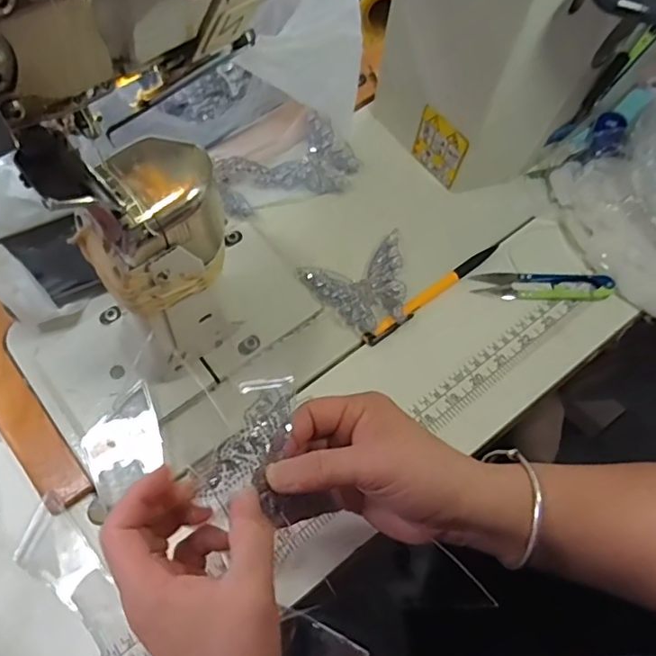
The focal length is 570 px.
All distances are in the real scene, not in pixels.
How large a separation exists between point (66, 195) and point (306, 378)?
23.8cm

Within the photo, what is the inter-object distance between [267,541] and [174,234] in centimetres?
15.8

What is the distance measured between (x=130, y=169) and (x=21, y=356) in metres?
0.220

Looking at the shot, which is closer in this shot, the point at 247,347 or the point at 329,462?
the point at 329,462

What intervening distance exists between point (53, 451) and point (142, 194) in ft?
0.734

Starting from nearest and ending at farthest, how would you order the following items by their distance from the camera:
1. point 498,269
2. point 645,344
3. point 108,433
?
point 108,433 < point 498,269 < point 645,344

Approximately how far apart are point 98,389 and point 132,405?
3.1 centimetres

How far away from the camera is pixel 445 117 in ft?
1.494

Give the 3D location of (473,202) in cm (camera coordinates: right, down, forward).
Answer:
(12.4, -10.7, 50.7)

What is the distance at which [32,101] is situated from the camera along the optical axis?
0.608 ft

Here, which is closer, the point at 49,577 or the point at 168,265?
the point at 168,265

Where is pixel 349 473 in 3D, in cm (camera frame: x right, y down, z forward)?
(1.0, 7.5, 29.1)

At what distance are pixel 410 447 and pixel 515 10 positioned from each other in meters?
0.262

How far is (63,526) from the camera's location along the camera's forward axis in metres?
0.376

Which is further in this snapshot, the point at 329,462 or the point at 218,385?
the point at 218,385

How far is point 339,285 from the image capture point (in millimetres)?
454

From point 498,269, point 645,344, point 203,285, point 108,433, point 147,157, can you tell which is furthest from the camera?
point 645,344

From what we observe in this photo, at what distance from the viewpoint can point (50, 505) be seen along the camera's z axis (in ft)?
1.251

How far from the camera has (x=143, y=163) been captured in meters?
0.285

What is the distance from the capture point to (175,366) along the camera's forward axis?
1.344ft

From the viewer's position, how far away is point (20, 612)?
35.3 cm

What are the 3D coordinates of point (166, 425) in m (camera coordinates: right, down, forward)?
(-0.117, 0.071, 0.406)

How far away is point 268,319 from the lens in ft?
1.460
